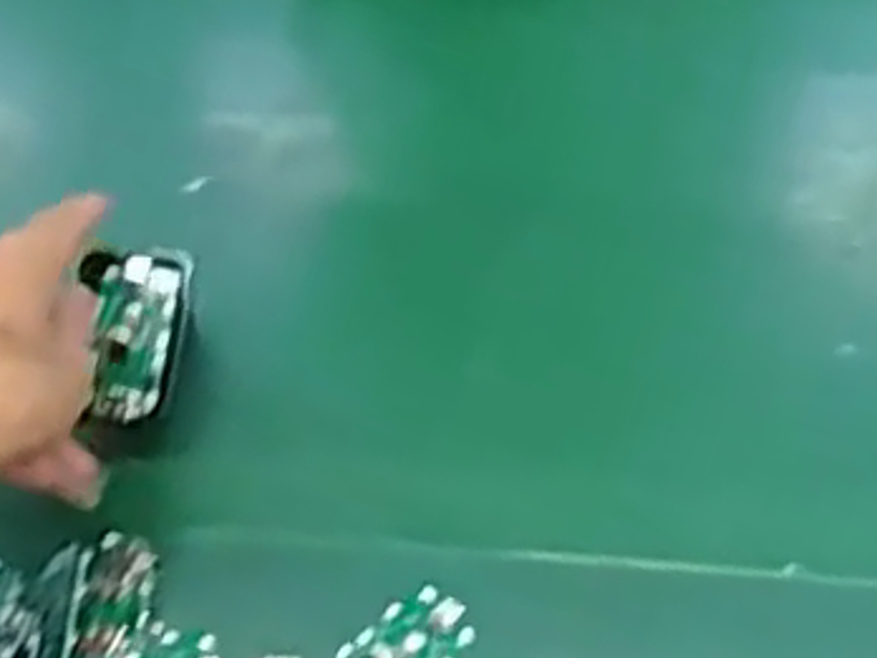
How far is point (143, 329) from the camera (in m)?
0.540
